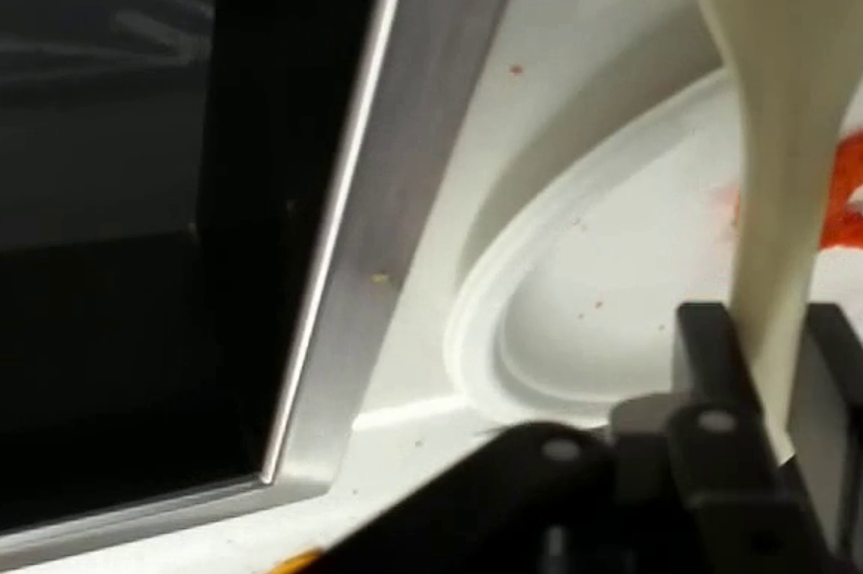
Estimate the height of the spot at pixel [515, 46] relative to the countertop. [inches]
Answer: 0.0 inches.
